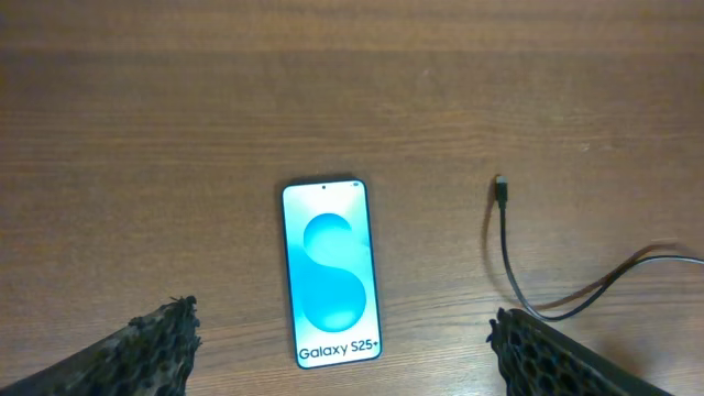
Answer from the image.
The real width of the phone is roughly 7.5 centimeters.
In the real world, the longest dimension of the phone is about 15.7 centimeters.
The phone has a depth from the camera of 31.2 centimeters.
